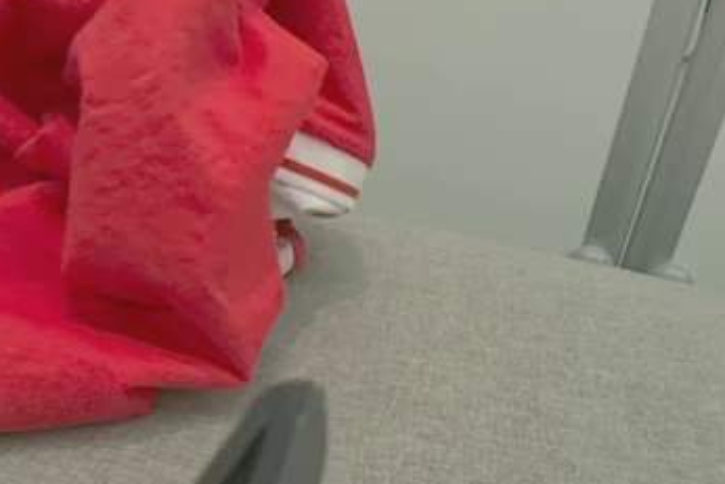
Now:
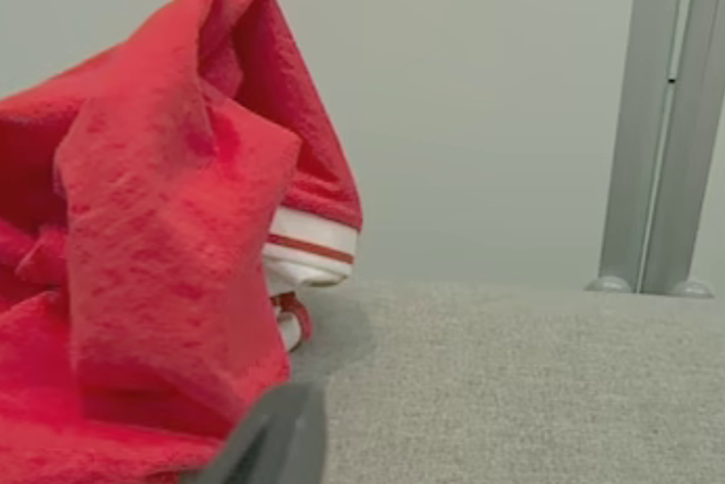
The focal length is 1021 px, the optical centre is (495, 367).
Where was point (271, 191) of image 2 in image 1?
[291, 113]
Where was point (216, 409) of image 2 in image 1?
[207, 331]
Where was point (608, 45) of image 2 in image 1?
[631, 13]
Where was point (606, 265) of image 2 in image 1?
[592, 233]
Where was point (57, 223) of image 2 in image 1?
[66, 112]
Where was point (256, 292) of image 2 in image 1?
[261, 215]
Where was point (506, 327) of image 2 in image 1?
[500, 286]
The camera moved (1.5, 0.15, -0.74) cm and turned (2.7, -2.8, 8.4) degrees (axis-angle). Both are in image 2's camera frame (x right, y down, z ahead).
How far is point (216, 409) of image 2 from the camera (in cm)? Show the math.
Same point in image 1: (207, 331)
Lens distortion: small
With the camera's turn undone = (207, 331) rotated by (-2.7, 2.8, -8.4) degrees = (261, 417)
Shift in x = 261 - 216 = 45 px
Pixels from centre = 261 - 495 = -234 px
Depth = (focal length * move right - pixels from centre * move ahead) / shift = (1021 * 1.5 - (-234) * (-0.74)) / 45 = (1531.5 - 173.16) / 45 = 1358.34 / 45 = 30.2 cm
